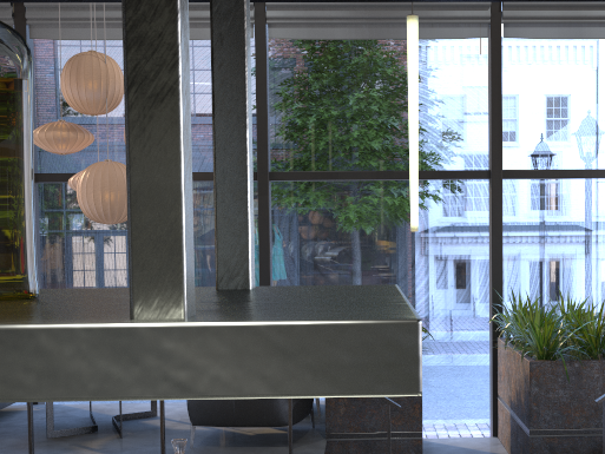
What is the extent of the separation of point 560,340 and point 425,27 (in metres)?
3.29

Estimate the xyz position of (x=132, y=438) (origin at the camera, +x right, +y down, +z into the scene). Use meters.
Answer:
(-1.24, 1.54, 7.70)

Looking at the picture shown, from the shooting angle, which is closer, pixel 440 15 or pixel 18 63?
pixel 18 63

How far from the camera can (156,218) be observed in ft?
1.87

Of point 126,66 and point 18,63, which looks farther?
point 18,63

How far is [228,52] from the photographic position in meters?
0.90

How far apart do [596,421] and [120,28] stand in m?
5.27

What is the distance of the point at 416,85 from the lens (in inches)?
197

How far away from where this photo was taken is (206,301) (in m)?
0.73

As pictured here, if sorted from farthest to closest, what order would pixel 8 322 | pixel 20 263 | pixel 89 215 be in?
1. pixel 89 215
2. pixel 20 263
3. pixel 8 322

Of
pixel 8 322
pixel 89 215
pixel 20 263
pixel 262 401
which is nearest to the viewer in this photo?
pixel 8 322

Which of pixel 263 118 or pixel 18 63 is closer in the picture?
pixel 18 63

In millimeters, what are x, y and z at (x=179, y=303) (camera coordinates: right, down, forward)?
(-65, 41, 568)

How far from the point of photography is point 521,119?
26.2 meters

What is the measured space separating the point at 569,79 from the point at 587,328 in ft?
64.5

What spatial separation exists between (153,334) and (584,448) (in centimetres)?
729

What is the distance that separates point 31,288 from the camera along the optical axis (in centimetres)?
77

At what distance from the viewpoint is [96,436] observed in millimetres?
7791

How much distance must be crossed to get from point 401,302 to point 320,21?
8.83m

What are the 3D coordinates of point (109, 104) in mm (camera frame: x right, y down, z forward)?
(-1442, -913, 8143)

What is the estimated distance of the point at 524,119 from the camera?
2618cm

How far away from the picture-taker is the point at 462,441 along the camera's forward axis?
902 centimetres

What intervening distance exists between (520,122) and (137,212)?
26.4 metres
